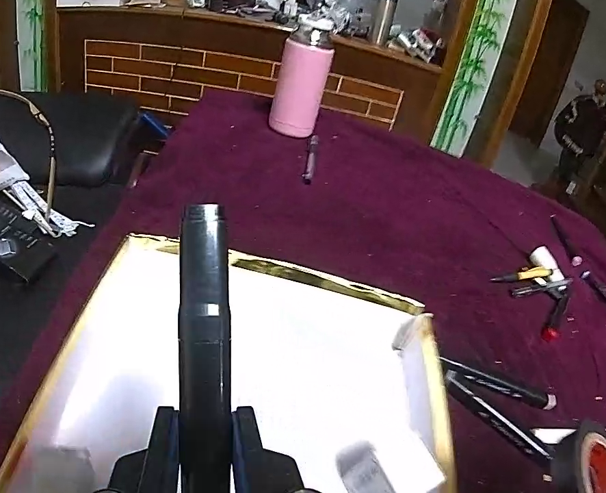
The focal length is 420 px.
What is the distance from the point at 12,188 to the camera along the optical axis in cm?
83.1

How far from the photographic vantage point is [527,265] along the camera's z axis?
0.532m

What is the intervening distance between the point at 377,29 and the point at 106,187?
0.932 m

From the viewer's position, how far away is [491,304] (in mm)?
429

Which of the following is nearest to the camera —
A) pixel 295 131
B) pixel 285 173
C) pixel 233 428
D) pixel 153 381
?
pixel 233 428

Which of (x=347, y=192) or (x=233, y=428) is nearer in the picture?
(x=233, y=428)

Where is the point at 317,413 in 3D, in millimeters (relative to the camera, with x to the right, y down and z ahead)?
(12, 106, 258)

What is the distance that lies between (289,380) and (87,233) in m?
0.710

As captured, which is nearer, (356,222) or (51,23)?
(356,222)

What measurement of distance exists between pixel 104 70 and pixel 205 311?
1.313 metres

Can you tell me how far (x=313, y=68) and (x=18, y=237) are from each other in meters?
0.642

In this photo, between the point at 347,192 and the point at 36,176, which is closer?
the point at 347,192

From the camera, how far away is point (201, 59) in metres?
1.116

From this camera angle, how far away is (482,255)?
19.95 inches

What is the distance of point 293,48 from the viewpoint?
538 mm

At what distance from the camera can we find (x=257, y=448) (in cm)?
9.3

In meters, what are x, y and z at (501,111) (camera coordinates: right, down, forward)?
(0.694, -0.472, 1.280)

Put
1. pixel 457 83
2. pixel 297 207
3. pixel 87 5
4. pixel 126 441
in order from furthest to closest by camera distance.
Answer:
pixel 457 83
pixel 87 5
pixel 297 207
pixel 126 441

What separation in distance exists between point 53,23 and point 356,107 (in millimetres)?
983

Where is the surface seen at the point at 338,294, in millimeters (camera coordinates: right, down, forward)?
(26, 34, 310)

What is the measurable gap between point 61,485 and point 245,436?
123mm

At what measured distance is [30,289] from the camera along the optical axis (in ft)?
2.127

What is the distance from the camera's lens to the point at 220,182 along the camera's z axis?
17.77 inches
